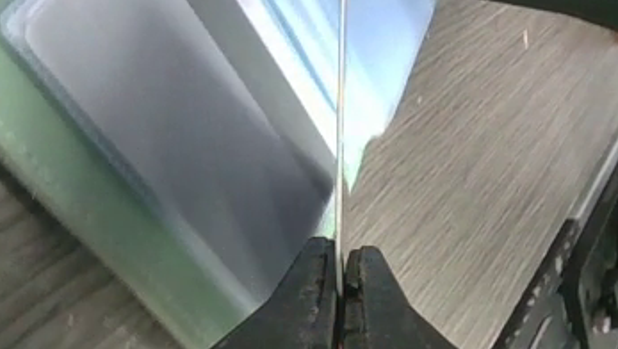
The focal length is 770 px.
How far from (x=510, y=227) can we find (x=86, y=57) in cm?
22.3

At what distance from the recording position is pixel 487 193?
0.984ft

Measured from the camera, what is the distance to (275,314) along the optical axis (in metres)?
0.10

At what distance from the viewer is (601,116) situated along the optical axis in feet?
1.46

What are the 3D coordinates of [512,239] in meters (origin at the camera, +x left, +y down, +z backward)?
(-0.086, 0.027, -0.319)

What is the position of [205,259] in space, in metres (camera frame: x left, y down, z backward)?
(0.022, 0.018, -0.168)

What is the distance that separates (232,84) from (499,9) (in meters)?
0.18

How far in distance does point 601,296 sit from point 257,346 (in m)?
0.34

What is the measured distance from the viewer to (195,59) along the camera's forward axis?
15.9 cm

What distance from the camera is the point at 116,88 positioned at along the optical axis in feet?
0.47

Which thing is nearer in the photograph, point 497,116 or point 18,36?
point 18,36

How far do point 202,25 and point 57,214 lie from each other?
0.05 meters

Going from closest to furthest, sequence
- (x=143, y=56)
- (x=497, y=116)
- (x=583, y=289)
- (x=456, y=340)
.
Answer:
(x=143, y=56)
(x=456, y=340)
(x=497, y=116)
(x=583, y=289)

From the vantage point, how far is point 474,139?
29.1 centimetres

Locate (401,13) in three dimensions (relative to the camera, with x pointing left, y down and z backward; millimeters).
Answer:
(-28, -48, -228)

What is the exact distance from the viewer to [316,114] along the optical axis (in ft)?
0.63

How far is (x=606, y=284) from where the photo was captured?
39.2 centimetres

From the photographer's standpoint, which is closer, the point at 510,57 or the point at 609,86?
the point at 510,57

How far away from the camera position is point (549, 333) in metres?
0.35

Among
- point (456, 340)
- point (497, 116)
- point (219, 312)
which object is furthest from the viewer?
point (497, 116)

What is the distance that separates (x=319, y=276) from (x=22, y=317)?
52 mm

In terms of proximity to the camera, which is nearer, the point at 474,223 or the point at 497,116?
the point at 474,223
